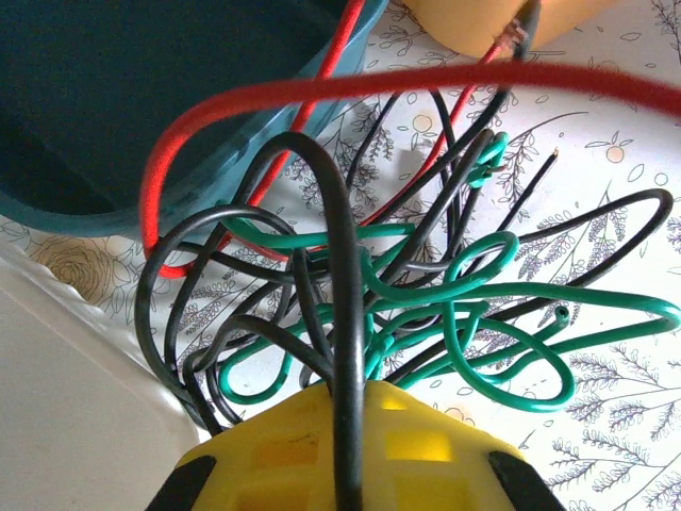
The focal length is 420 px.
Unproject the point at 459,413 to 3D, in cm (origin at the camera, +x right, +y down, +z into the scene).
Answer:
(4.6, 6.4, 16.7)

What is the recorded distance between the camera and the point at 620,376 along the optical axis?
16.9 centimetres

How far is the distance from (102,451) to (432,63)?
0.737 ft

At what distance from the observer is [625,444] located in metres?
0.163

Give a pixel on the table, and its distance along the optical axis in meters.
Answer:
(617, 128), 0.191 meters

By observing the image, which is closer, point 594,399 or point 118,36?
point 594,399

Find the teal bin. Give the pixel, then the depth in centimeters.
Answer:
[96,128], 19.2 centimeters

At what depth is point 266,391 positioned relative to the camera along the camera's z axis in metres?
0.157

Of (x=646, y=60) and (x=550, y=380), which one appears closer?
(x=550, y=380)

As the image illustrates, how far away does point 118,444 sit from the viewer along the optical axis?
0.543 feet

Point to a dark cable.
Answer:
(344, 277)

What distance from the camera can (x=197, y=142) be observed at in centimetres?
19.0

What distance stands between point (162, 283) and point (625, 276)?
0.656ft

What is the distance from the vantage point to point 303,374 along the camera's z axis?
0.163m

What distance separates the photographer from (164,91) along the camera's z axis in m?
0.195

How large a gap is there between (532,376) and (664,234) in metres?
0.087

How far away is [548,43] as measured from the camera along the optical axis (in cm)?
20.0

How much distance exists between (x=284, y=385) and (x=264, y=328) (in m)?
0.084

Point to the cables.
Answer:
(415,309)

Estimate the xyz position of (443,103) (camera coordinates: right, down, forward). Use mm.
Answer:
(45, -70, 190)
